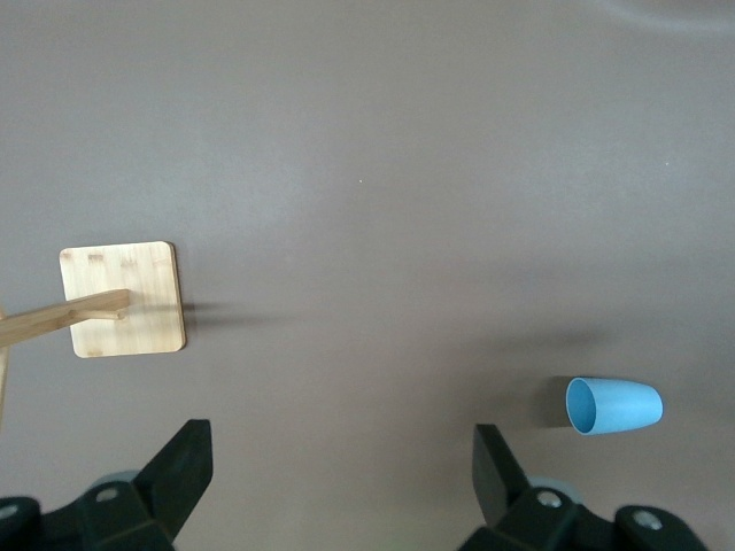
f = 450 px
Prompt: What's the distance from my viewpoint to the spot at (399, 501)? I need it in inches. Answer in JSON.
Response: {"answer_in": 26.6}

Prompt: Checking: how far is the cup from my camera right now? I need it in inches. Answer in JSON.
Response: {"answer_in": 23.6}

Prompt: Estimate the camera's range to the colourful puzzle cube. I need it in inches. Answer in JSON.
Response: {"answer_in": null}

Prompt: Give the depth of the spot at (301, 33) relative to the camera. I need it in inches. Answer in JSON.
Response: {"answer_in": 23.5}

